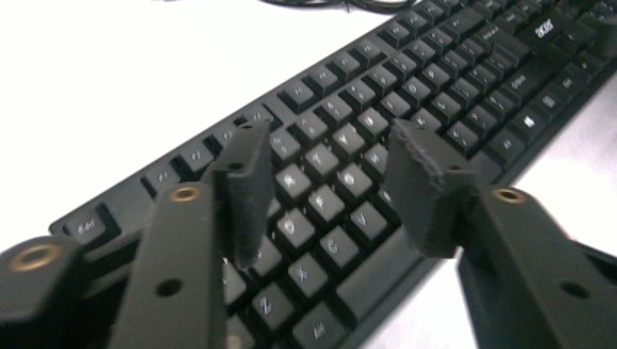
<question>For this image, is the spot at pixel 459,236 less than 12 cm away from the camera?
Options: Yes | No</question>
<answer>Yes</answer>
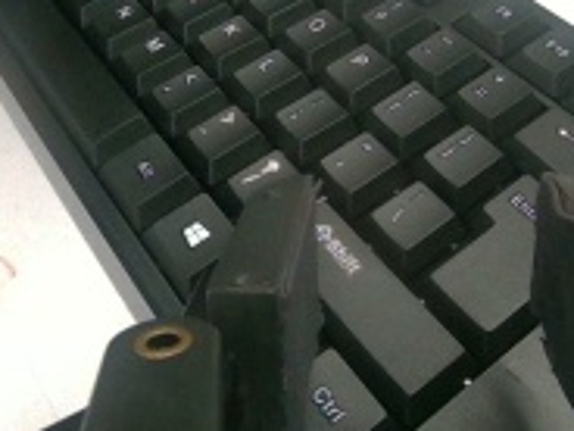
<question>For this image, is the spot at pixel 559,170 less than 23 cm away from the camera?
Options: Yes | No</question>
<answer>Yes</answer>
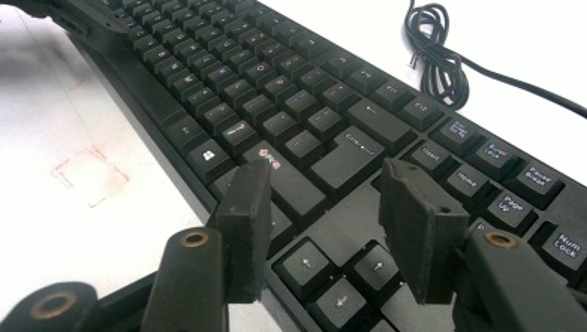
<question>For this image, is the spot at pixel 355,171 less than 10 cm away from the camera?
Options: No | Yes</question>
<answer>No</answer>
